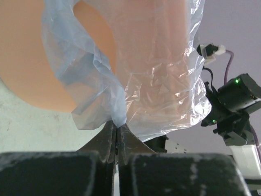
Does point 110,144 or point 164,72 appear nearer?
point 110,144

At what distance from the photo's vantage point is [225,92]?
0.344 m

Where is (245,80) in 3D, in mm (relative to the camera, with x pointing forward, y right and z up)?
(325, 204, 31)

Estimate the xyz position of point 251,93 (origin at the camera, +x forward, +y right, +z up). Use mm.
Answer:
(316, 209, 8)

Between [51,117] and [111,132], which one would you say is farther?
[51,117]

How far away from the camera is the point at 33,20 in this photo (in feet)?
0.589

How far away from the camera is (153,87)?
0.608 ft

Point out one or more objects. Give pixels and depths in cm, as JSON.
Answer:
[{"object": "trash bag", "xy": [84, 71], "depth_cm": 12.8}, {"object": "bin", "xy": [19, 61], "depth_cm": 20.0}]

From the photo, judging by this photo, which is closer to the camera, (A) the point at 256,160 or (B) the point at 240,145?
(B) the point at 240,145

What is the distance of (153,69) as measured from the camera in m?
0.186

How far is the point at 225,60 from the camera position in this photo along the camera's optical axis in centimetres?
74.0

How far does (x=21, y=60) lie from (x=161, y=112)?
171 mm

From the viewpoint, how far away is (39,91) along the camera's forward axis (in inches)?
8.76

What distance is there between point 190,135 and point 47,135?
718 mm

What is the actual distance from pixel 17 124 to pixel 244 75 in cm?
39.8

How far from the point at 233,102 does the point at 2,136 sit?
0.390 m

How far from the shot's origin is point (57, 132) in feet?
1.105

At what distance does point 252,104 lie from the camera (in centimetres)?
33.5
